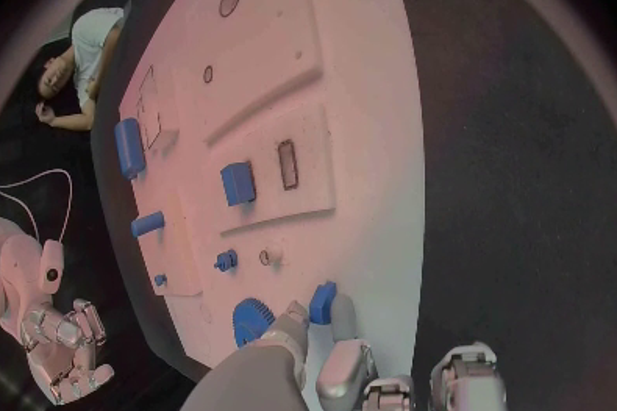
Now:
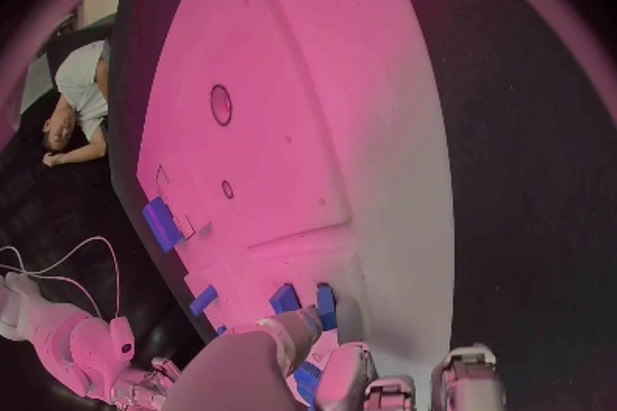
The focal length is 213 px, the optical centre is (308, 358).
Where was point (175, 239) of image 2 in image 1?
[136, 160]
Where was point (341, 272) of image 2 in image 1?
[309, 131]
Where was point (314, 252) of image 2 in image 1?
[282, 116]
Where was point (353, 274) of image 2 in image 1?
[324, 131]
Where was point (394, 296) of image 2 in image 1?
[370, 153]
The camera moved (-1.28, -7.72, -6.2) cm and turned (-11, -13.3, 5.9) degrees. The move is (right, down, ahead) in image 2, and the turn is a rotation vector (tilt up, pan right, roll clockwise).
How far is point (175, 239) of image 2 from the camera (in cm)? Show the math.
In image 1: (136, 160)
Lens distortion: too large to triangulate
Depth by eye ≈ 23.4 cm
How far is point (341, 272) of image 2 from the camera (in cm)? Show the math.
In image 1: (309, 131)
Lens distortion: too large to triangulate
Depth by eye ≈ 13.6 cm
